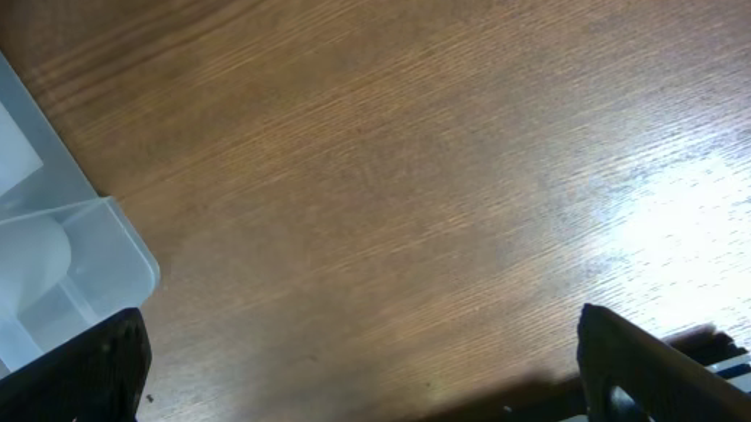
Give the distance from the end effector fingertips to the container at pixel column 23, row 260. Answer in millimetres. Number only.
268
